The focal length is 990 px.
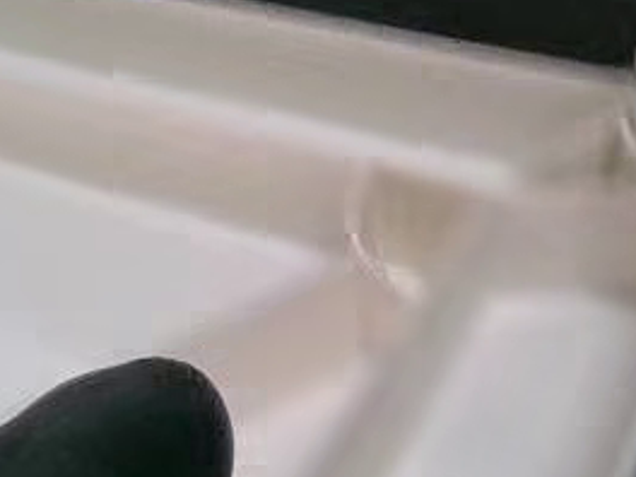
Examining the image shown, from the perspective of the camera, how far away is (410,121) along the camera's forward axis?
25.5 cm

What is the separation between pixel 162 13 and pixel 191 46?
0.012 metres

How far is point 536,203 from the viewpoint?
234 millimetres

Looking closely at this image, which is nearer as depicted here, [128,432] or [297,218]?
[128,432]

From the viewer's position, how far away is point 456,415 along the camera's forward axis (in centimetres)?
20.2

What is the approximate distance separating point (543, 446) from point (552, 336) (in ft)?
0.103

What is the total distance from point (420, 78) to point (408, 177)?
0.99 inches

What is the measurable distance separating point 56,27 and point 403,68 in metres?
0.112

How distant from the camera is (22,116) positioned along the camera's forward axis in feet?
0.983

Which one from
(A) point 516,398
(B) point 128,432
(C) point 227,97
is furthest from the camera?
(C) point 227,97

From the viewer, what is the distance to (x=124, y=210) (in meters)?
0.279

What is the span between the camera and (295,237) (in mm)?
258

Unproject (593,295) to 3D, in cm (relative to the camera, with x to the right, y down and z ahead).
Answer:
(6.4, 1.3, 22.4)

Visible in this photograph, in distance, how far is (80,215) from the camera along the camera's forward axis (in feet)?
0.917

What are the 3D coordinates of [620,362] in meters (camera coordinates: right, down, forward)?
(0.065, 0.026, 0.205)

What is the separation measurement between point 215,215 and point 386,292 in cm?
5.8

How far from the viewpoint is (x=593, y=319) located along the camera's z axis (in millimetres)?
217

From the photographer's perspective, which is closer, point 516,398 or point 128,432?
point 128,432

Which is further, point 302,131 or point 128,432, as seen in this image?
point 302,131

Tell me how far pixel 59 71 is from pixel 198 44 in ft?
0.158

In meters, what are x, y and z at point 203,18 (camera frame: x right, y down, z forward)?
(-0.030, -0.059, 0.279)

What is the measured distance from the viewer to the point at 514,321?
0.723ft

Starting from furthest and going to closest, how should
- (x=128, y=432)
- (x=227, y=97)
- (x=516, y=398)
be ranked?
(x=227, y=97), (x=516, y=398), (x=128, y=432)
